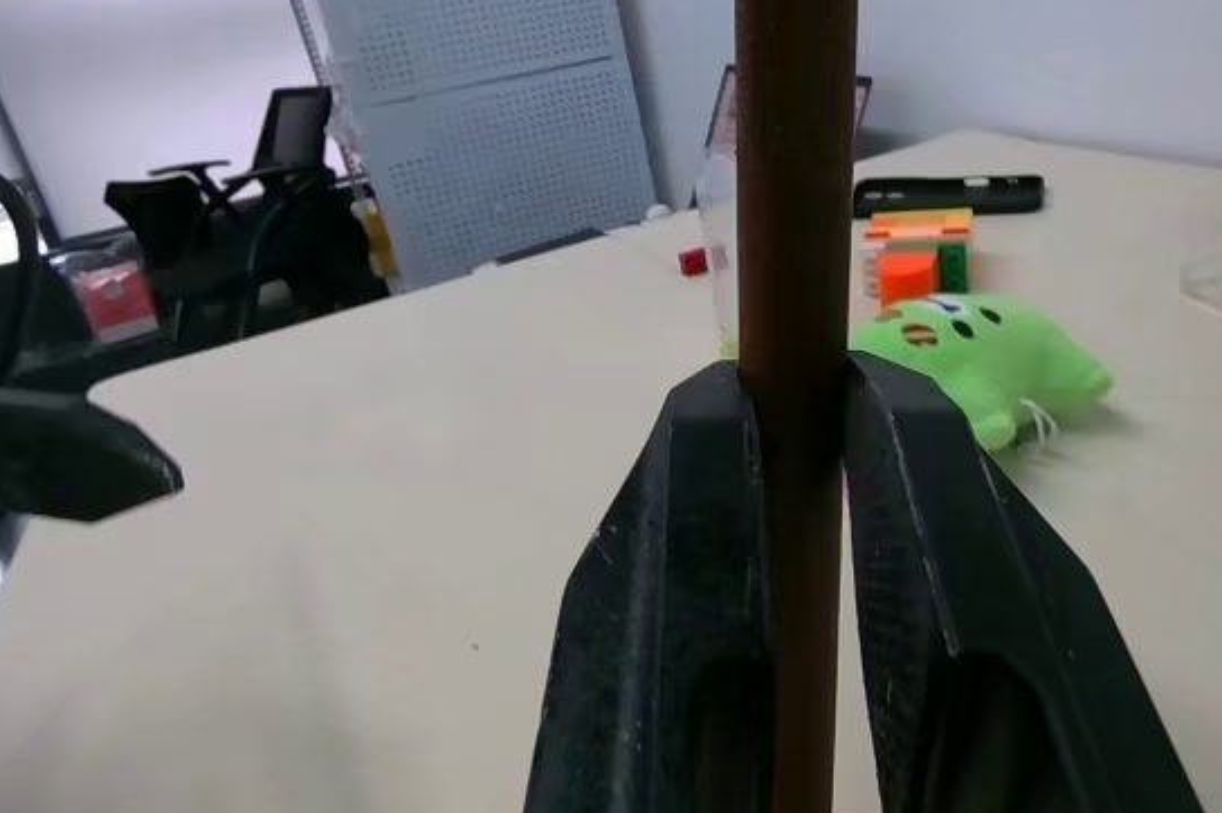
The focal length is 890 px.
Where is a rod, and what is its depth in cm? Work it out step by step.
Location: (800, 104)
Edges: (740, 305), (847, 305)
Size in pixels = 847 - 740 = 107 px
True size: about 1.1 cm
Depth = focal length * true size / size in pixels = 890 * 1.1 / 107 = 9.1 cm
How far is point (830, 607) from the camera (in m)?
0.105
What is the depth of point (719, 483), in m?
0.072
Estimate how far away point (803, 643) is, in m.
0.105
